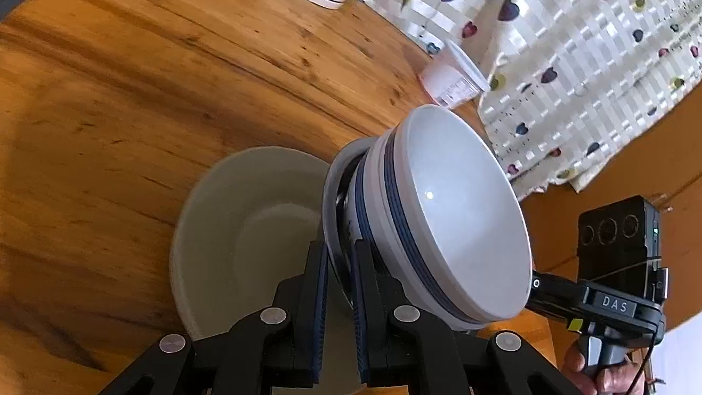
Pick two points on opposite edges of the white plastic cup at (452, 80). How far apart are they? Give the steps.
Physical size: about 9.5 cm
Edges: (433, 57), (469, 100)
Size in pixels = sqrt((469 - 433)^2 + (100 - 57)^2) = 56 px
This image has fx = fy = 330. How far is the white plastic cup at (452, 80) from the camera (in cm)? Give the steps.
Distance = focal length * physical size / size in pixels = 330 * 9.5 / 56 = 56.0 cm
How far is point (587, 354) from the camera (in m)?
0.158
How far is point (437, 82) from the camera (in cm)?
53.1
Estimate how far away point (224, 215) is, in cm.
15.9
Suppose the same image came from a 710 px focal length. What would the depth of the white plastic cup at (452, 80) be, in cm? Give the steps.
Distance = focal length * physical size / size in pixels = 710 * 9.5 / 56 = 120.4 cm
